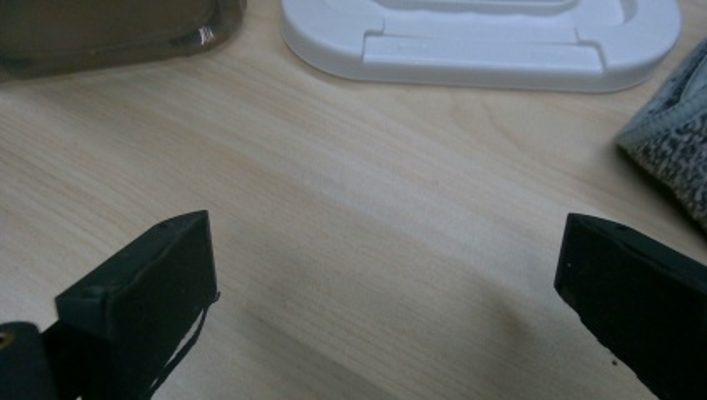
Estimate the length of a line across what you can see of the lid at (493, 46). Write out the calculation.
Physical size ≈ 15.0 cm
Edge pixels: (290, 46), (671, 46)
Size in pixels = 671 − 290 = 381 px
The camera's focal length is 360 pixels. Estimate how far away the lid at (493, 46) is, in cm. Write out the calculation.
Distance = focal length × physical size ÷ size in pixels = 360 × 15.0 ÷ 381 = 14.2 cm
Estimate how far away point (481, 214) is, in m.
0.123
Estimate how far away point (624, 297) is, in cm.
7.0
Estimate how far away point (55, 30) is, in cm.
16.0
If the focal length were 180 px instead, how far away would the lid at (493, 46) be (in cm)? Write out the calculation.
Distance = focal length × physical size ÷ size in pixels = 180 × 15.0 ÷ 381 = 7.1 cm
